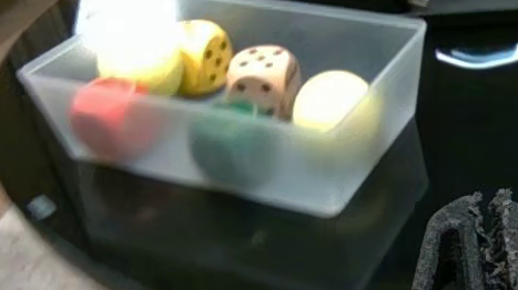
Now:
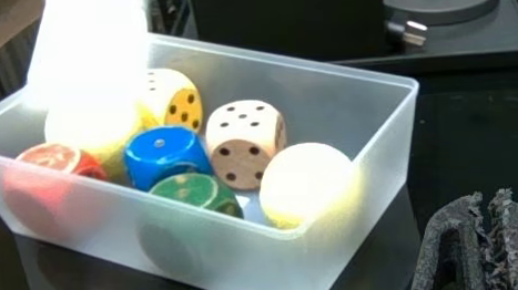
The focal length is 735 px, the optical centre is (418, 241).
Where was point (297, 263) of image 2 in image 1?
[327, 171]
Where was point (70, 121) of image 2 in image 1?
[124, 57]
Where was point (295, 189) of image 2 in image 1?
[321, 109]
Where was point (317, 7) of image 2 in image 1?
out of view
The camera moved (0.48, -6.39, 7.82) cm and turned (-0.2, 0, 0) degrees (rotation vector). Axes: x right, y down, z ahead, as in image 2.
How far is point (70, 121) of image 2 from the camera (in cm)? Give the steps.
Match in image 1: (124, 57)
Lens distortion: small
With the camera's turn undone = (124, 57) rotated by (0.2, 0, 0) degrees = (124, 54)
Parallax in y = 54 − 121 = -67 px
Pixels from centre = 54 − 241 = -187 px
Depth = (focal length × move down − pixels from centre × move ahead) ÷ parallax = (735 × (-6.39) − (-187) × 7.82) ÷ (-67) = (-4696.65 − (-1462.34)) ÷ (-67) = -3234.31 ÷ (-67) = 48.3 cm
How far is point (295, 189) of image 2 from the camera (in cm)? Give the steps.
Match in image 1: (321, 109)
Lens distortion: small
With the camera's turn undone = (321, 109) rotated by (0.2, 0, 0) degrees = (321, 106)
Parallax in y = 106 − 189 = -83 px
Pixels from centre = 106 − 241 = -135 px
Depth = (focal length × move down − pixels from centre × move ahead) ÷ parallax = (735 × (-6.39) − (-135) × 7.82) ÷ (-83) = (-4696.65 − (-1055.7)) ÷ (-83) = -3640.95 ÷ (-83) = 43.9 cm
